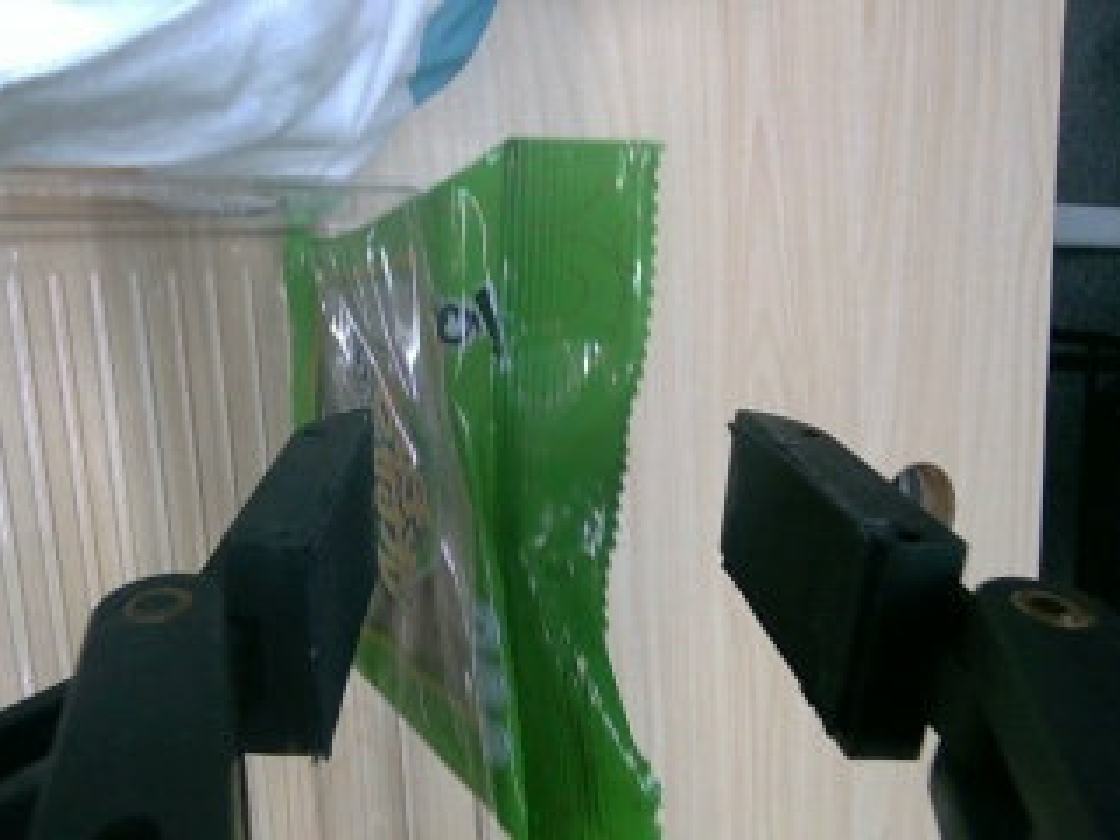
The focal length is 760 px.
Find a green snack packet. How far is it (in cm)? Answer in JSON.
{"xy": [474, 306], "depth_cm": 10.8}
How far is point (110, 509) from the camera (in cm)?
22.2
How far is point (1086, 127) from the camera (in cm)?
117.8
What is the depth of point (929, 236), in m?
0.32
